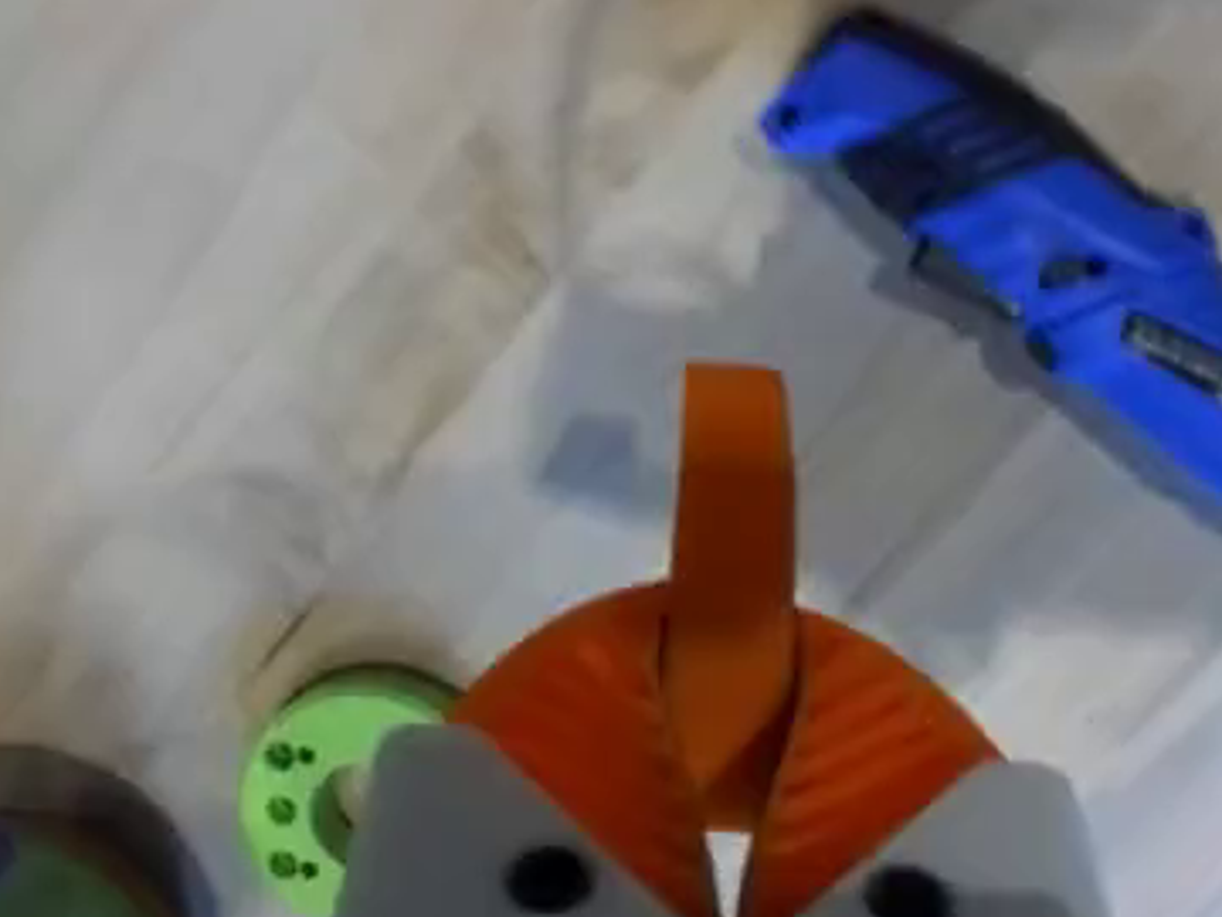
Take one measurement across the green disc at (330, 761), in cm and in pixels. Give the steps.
Real span ≈ 8.3 cm
Endpoints: (266, 877), (384, 667)
Span in pixels = √((384 − 266)² + (877 − 667)²) = 241 px
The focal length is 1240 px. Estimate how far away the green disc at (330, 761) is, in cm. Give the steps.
Distance = focal length × real span / span in pixels = 1240 × 8.3 / 241 = 42.7 cm
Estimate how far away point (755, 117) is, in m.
0.36
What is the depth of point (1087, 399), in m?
0.37
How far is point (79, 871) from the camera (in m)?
0.40
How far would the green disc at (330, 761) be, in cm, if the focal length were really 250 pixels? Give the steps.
Distance = focal length × real span / span in pixels = 250 × 8.3 / 241 = 8.6 cm
